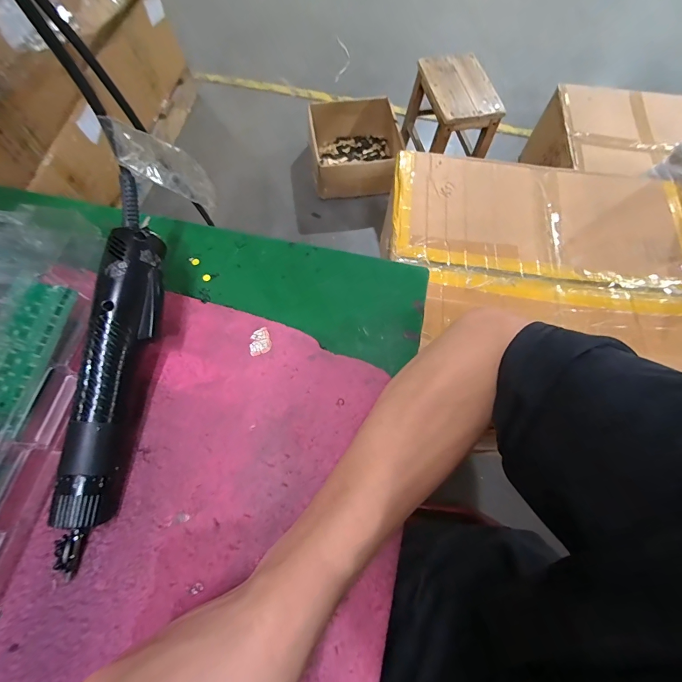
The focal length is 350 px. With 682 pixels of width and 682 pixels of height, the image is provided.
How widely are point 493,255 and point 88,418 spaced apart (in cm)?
62.1

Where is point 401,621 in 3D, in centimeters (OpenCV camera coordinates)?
(6.1, 28.6, 36.0)

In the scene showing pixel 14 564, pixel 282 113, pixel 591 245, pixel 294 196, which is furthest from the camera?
pixel 282 113

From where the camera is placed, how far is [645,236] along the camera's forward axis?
2.120ft

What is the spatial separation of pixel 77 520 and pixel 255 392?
13.1 centimetres

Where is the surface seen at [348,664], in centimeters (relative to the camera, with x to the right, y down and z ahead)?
(0.4, 19.1, 20.8)

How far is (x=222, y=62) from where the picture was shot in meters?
1.55

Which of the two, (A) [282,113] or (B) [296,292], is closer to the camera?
(B) [296,292]

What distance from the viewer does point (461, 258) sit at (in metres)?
0.62

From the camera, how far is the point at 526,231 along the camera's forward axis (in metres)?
0.65

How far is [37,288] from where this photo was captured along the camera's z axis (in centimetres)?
26.2

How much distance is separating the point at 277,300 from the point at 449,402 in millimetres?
168

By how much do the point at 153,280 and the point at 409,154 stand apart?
0.61 meters

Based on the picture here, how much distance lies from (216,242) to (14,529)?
25.0 centimetres

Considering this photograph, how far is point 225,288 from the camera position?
310 millimetres

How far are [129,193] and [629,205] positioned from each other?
840mm

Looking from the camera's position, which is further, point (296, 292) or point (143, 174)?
point (296, 292)

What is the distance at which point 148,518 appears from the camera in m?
0.23

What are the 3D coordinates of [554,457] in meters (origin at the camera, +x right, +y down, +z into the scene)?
(0.124, 0.067, 0.205)

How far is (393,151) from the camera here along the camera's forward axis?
54.51 inches

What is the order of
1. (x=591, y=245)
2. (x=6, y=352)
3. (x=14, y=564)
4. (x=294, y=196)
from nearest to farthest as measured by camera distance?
(x=14, y=564)
(x=6, y=352)
(x=591, y=245)
(x=294, y=196)

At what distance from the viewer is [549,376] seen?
0.21m

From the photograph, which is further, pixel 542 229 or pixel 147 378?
pixel 542 229
